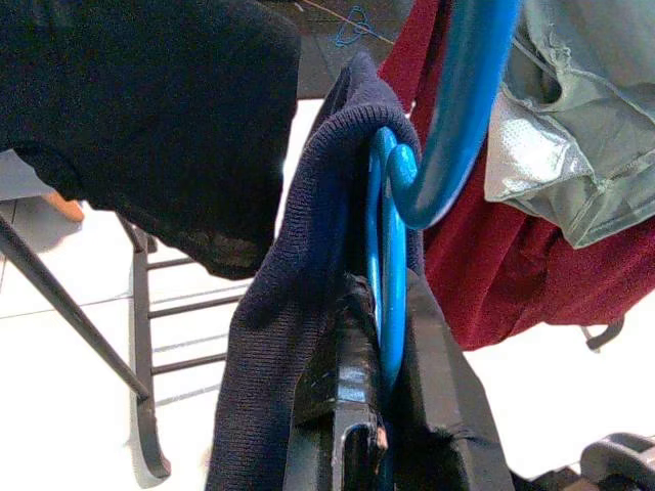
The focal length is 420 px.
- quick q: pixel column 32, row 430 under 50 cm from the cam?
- no
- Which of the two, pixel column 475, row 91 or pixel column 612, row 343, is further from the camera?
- I think pixel column 612, row 343.
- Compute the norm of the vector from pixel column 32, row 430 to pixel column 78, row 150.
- Roughly 68.9 cm in a straight line.
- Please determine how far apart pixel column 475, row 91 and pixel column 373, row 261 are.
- About 4.9 cm, straight-line.
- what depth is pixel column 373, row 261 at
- Looks like 9.2 cm.
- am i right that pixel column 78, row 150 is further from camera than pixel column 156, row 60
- yes
